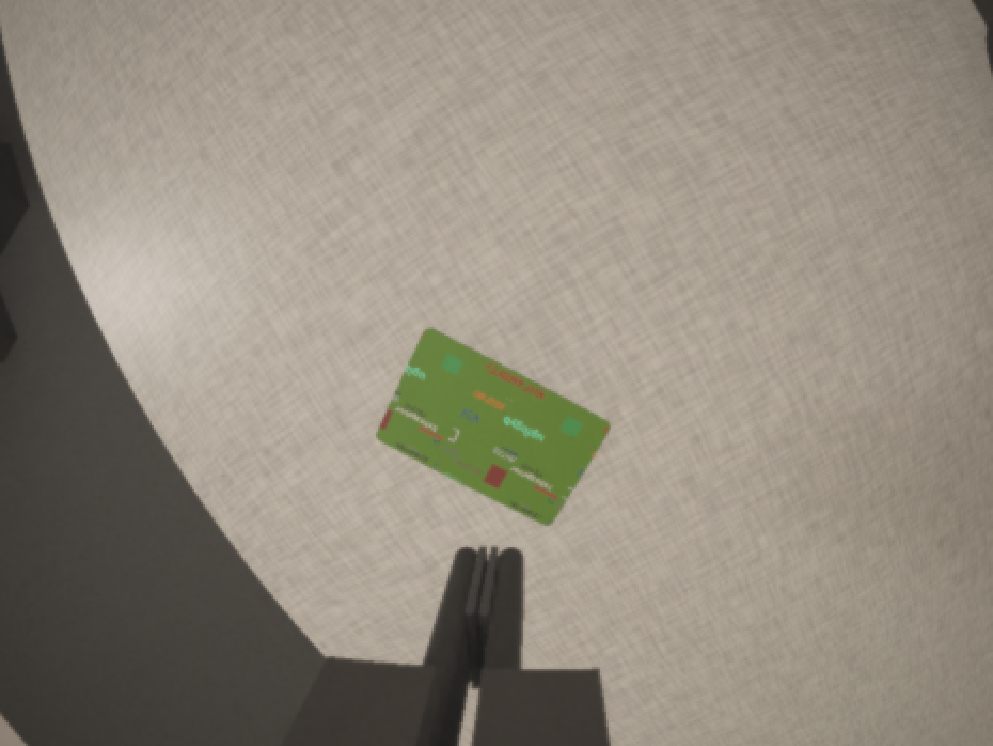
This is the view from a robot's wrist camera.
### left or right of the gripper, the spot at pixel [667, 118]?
right

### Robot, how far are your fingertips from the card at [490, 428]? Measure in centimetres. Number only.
10.7

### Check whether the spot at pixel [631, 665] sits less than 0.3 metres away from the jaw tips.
yes

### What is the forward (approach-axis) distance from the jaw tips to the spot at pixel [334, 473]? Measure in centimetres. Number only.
10.9

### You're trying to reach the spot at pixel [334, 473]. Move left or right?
left

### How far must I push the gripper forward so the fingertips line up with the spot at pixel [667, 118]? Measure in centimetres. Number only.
10.3

